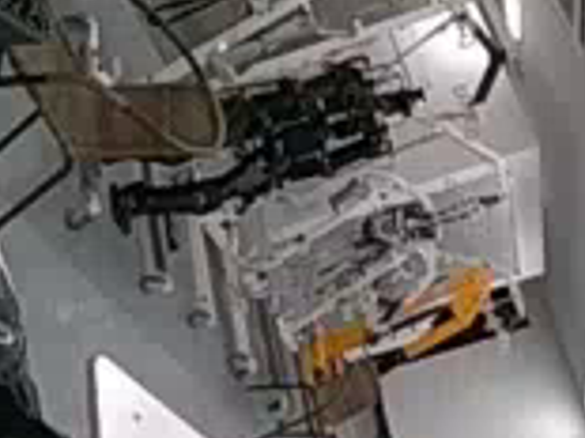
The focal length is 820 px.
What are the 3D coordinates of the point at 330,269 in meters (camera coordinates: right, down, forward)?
(0.264, 0.354, 5.615)

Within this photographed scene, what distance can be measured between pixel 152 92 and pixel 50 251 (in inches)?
30.58

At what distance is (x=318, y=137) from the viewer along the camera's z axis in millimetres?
3335

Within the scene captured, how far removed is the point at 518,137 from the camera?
738.4 cm

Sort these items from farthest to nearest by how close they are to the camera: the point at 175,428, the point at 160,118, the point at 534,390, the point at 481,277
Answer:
the point at 534,390
the point at 481,277
the point at 160,118
the point at 175,428

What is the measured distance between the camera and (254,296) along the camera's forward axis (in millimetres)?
5326

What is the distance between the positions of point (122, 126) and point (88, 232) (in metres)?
1.156

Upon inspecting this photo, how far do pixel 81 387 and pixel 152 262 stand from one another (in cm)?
103.5

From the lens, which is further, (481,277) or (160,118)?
(481,277)

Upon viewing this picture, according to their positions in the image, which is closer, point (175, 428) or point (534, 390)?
point (175, 428)

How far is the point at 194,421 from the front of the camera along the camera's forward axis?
3.650 meters

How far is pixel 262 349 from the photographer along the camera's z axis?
5.199 metres

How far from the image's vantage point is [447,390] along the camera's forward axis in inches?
326.12

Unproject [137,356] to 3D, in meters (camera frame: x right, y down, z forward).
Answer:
(-0.607, 0.547, 3.260)

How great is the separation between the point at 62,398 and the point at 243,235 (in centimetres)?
293.3

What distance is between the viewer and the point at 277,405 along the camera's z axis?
5.206 metres

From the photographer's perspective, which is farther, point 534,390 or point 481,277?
point 534,390

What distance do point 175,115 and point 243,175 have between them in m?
1.169

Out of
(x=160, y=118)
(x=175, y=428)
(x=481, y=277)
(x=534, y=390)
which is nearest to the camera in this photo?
(x=175, y=428)

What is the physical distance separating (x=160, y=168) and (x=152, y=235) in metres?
0.415

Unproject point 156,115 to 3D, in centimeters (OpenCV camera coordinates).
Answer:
(-36.7, -28.1, 227.3)

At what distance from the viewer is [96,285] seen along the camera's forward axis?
3.077 metres

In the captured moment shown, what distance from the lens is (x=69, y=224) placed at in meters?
3.028
